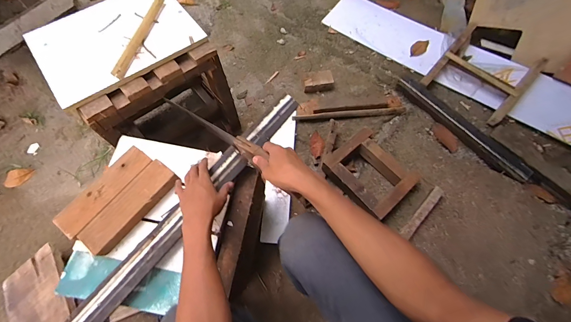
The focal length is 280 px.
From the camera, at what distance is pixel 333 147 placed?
101.4 cm

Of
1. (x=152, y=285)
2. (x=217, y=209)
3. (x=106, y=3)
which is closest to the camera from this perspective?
(x=217, y=209)

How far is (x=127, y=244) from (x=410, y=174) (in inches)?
31.73

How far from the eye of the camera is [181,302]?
36.8cm

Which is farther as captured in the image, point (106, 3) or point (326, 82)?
point (326, 82)

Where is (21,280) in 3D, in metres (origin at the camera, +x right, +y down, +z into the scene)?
(-0.761, 0.344, 0.800)

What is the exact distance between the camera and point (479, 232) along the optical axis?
2.866 feet

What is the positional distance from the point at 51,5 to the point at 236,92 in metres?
0.918

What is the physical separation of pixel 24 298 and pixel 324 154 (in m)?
0.982

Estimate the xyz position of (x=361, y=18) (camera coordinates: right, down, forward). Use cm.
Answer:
(33.7, -62.9, 122.8)

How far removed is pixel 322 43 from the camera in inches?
47.83

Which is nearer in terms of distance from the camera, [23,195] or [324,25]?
[23,195]

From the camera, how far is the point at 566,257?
0.846 metres

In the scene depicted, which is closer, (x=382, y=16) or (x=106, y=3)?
(x=106, y=3)

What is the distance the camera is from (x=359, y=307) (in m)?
0.400

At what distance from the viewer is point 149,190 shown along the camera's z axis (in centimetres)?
56.2

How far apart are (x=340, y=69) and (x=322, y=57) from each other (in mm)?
99

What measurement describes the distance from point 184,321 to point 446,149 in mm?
1017

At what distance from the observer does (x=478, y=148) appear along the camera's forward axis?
3.242 ft

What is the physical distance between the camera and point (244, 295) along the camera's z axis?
81.5cm

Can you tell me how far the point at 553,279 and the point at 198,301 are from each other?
1040mm

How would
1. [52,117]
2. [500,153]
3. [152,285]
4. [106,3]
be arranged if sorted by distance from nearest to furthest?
1. [152,285]
2. [106,3]
3. [500,153]
4. [52,117]

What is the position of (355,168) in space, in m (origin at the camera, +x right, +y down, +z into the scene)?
(0.254, 0.027, 0.999)
